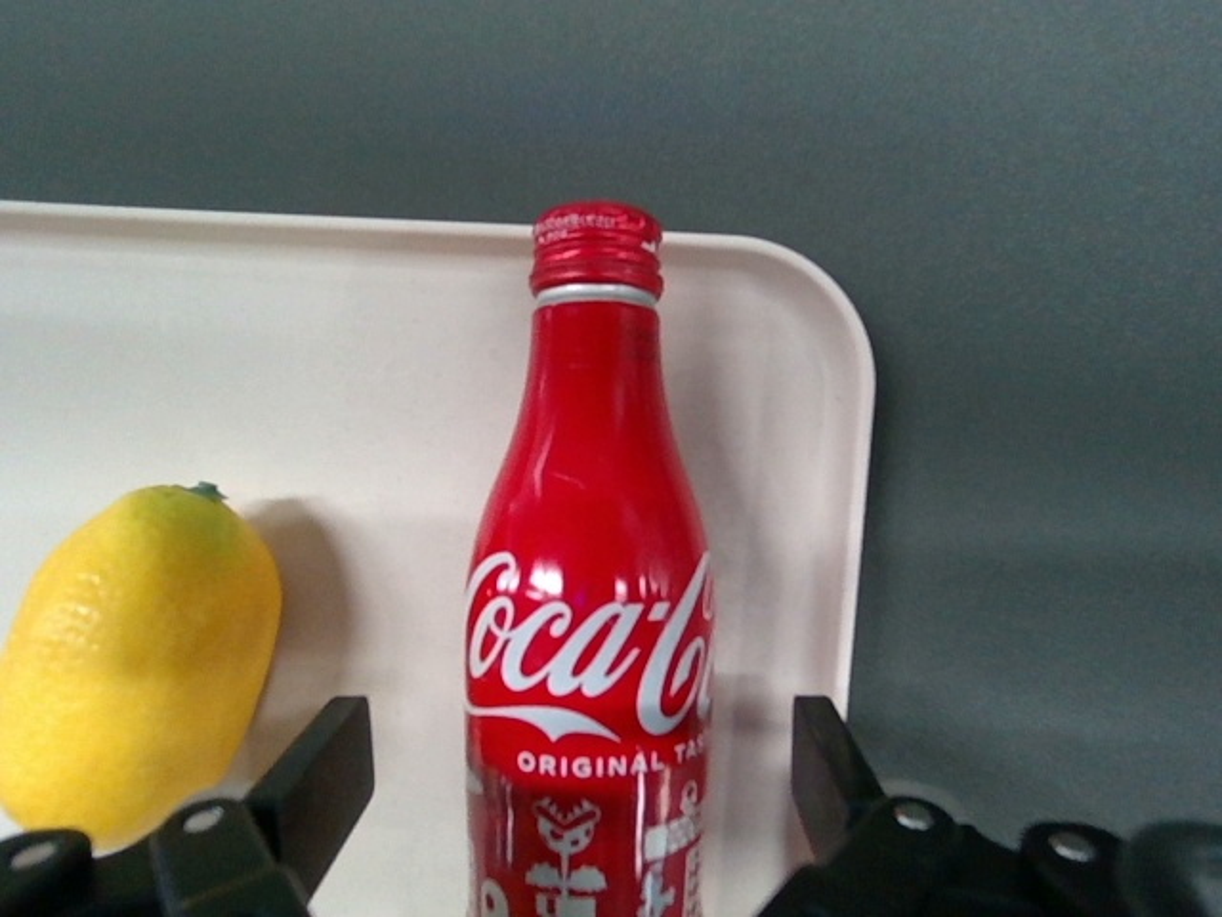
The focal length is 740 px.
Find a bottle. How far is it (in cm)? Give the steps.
Location: (592, 553)
Edges: (472, 559), (707, 559)
Size in the image = 707 − 472 = 235 px
Actual size ≈ 4.8 cm
Depth = focal length × actual size / size in the image = 740 × 4.8 / 235 = 15.1 cm
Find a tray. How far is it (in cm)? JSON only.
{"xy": [382, 342], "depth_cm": 20.0}
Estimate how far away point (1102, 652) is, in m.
0.177
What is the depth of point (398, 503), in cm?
19.7
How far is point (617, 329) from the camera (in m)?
0.153
